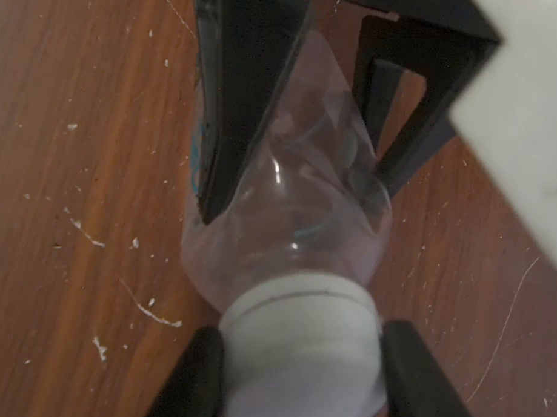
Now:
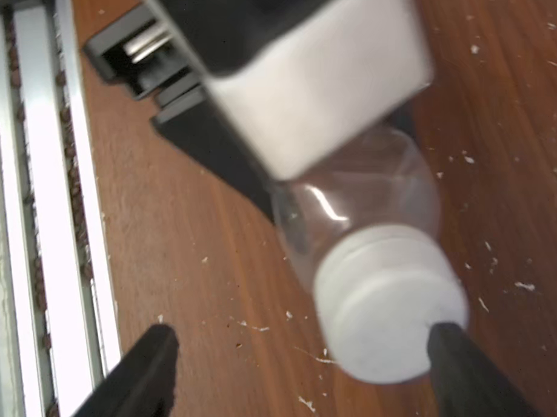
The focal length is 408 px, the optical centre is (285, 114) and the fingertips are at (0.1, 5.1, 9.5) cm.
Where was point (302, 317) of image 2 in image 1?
[148, 254]
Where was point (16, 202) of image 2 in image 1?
out of view
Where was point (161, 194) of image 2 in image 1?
[62, 16]
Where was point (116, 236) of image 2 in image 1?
out of view
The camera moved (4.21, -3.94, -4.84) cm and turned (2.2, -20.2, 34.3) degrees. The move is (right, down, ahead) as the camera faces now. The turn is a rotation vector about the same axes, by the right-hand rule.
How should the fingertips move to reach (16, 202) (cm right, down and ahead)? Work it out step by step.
In image 1: out of view, so can't triangulate
Depth ≈ 26.9 cm
Right of the camera ≈ -17.9 cm
Down from the camera ≈ 5.4 cm
From the fingertips = (right, down, depth) - fingertips = (-17.9, 5.4, 26.9) - (0.1, 5.1, 9.5) = (-18.0, 0.3, 17.4) cm
Between the fingers? no
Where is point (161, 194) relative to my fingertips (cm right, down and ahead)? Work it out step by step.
In image 1: (62, 16)
Lens distortion: small, but non-square pixels can throw off triangulation
Depth ≈ 27.5 cm
Right of the camera ≈ -8.4 cm
Down from the camera ≈ 5.1 cm
From the fingertips = (right, down, depth) - fingertips = (-8.4, 5.1, 27.5) - (0.1, 5.1, 9.5) = (-8.5, 0.0, 18.0) cm
Between the fingers? no
